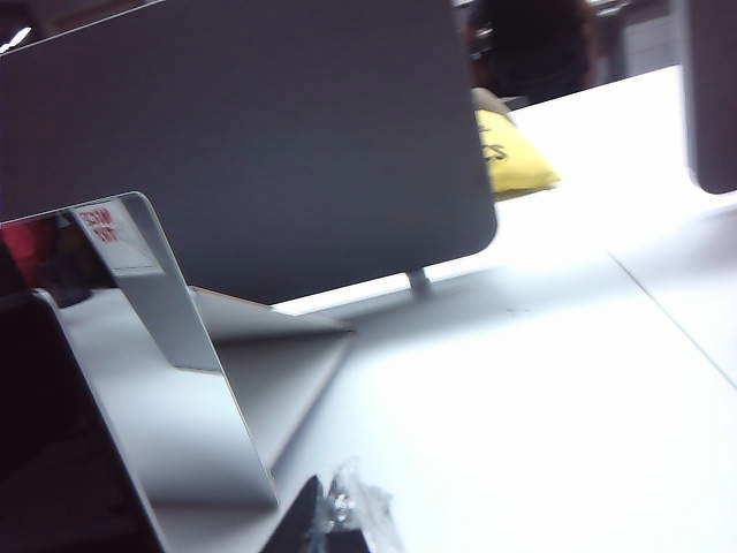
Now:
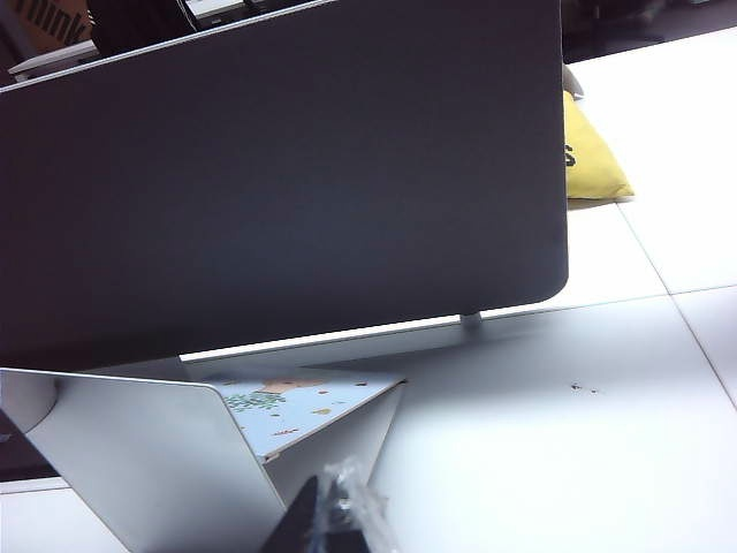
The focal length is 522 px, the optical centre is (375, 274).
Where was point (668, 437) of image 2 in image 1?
[596, 333]
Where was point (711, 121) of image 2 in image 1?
[628, 130]
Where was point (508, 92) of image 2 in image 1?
[416, 33]
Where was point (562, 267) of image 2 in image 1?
[489, 212]
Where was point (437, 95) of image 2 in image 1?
[356, 39]
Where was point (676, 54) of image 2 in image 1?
[598, 95]
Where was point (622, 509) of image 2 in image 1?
[555, 388]
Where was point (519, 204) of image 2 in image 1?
[442, 144]
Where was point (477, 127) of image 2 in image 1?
[394, 68]
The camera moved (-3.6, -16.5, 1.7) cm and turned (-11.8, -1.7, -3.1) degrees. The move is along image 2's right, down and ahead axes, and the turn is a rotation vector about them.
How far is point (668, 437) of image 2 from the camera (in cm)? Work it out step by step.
Match in image 1: (596, 333)
Lens distortion: small
Without the rotation = (596, 333) rotated by (11.8, 1.7, 3.1) degrees = (613, 238)
Shift in y = 238 − 437 = -199 px
Pixels from centre = 238 − 274 = -36 px
Depth = (focal length × move down − pixels from centre × move ahead) / shift = (522 × (-16.5) − (-36) × 1.7) / (-199) = (-8613 − (-61.2)) / (-199) = -8551.8 / (-199) = 43.0 cm
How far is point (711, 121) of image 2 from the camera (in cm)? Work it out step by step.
Match in image 1: (628, 130)
Lens distortion: small
Without the rotation = (628, 130) rotated by (11.8, 1.7, 3.1) degrees = (680, 18)
Shift in y = 18 − 121 = -103 px
Pixels from centre = 18 − 274 = -256 px
Depth = (focal length × move down − pixels from centre × move ahead) / shift = (522 × (-16.5) − (-256) × 1.7) / (-103) = (-8613 − (-435.2)) / (-103) = -8177.8 / (-103) = 79.4 cm
